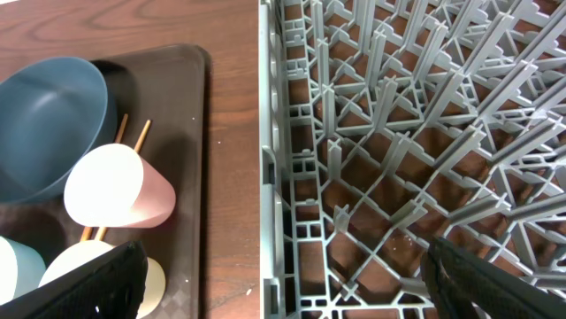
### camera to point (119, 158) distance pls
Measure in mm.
Measured from the camera, point (119, 158) is 262 mm away.

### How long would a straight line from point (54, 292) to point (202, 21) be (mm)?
Measured in 3D, the distance from point (54, 292) to point (202, 21) is 447 mm.

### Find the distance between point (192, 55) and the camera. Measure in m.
The depth of point (192, 55) is 0.400 m.

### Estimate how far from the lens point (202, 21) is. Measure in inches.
The range from the camera to point (202, 21) is 17.1 in.

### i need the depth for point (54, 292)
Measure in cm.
From where the picture was taken, point (54, 292) is about 6.1 cm away.

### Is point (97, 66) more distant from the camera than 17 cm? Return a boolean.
true

